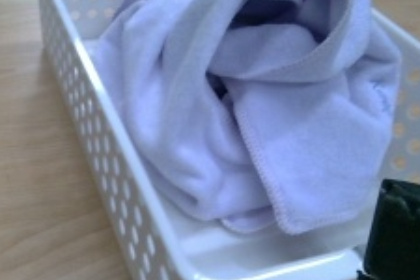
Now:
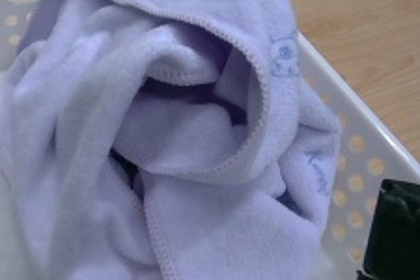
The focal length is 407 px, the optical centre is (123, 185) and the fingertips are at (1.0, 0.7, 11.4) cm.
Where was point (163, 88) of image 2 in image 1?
[253, 17]
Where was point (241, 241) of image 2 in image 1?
[321, 133]
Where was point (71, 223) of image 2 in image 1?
[181, 108]
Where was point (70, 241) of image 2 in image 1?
[178, 124]
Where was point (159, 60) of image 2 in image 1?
out of view
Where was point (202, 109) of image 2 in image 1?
[289, 26]
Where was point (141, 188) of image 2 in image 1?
[230, 102]
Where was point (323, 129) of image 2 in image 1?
[386, 59]
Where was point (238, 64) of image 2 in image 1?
out of view
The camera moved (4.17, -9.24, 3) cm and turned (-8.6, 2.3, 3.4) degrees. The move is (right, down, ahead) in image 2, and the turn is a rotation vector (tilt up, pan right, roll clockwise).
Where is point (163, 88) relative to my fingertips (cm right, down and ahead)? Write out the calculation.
Match in image 1: (253, 17)
Lens distortion: small
Corrected for the turn = (253, 17) rotated by (8.6, -2.3, -3.4) degrees = (232, -65)
Shift in y = -65 - 88 = -153 px
Pixels from centre = -65 - 185 = -250 px
Depth = (focal length * move down - pixels from centre * move ahead) / shift = (407 * (-9.24) - (-250) * 3) / (-153) = (-3760.68 - (-750)) / (-153) = -3010.68 / (-153) = 19.7 cm
Right of the camera = (x - centre x) * depth / focal length = (163 - 123) * 19.7 / 407 = 1.9 cm
Down from the camera = (y - centre y) * depth / focal length = (88 - 185) * 19.7 / 407 = -4.7 cm
Offset = (right, down, depth) - fingertips = (1.9, -4.7, 19.7) - (1.0, 0.7, 11.4) = (0.9, -5.4, 8.3) cm
Is that point where the fingertips would close? no
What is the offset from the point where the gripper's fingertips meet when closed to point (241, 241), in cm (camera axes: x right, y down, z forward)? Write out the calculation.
Match in image 1: (321, 133)
Lens distortion: small
Corrected for the turn = (321, 133) rotated by (8.6, -2.3, -3.4) degrees = (302, 59)
Shift in y = 59 - 241 = -182 px
Pixels from centre = 59 - 185 = -126 px
Depth = (focal length * move down - pixels from centre * move ahead) / shift = (407 * (-9.24) - (-126) * 3) / (-182) = (-3760.68 - (-378)) / (-182) = -3382.68 / (-182) = 18.6 cm
Right of the camera = (x - centre x) * depth / focal length = (241 - 123) * 18.6 / 407 = 5.4 cm
Down from the camera = (y - centre y) * depth / focal length = (241 - 185) * 18.6 / 407 = 2.6 cm
Offset = (right, down, depth) - fingertips = (5.4, 2.6, 18.6) - (1.0, 0.7, 11.4) = (4.4, 1.9, 7.2) cm
Is that point where the fingertips would close? no
